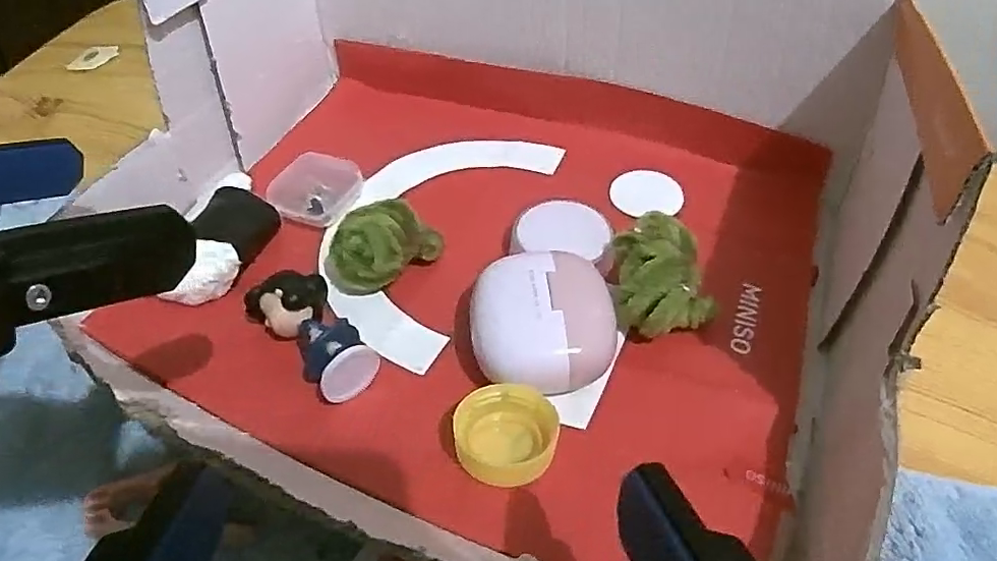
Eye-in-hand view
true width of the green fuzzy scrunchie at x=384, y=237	0.037 meters.
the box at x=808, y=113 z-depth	0.219 meters.
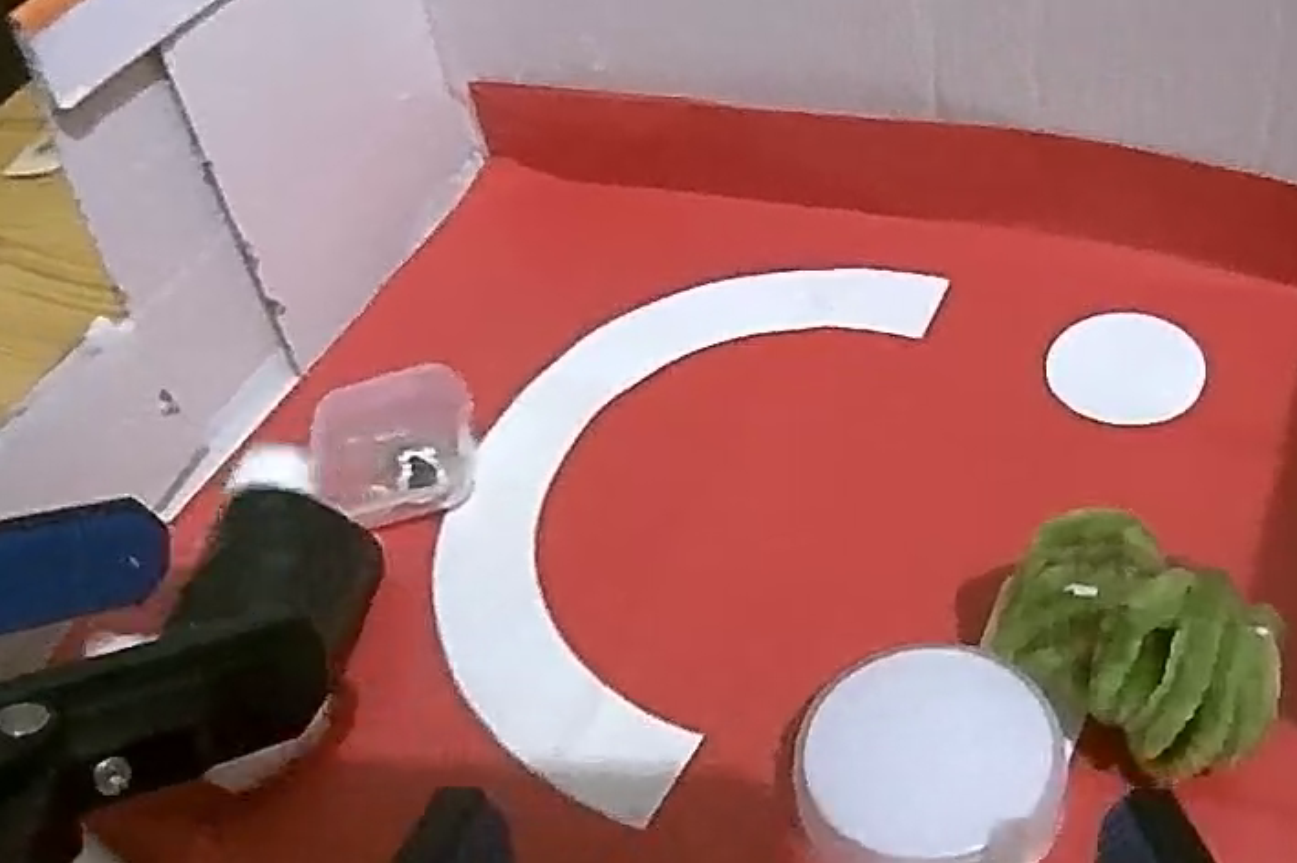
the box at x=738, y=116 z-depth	0.253 meters.
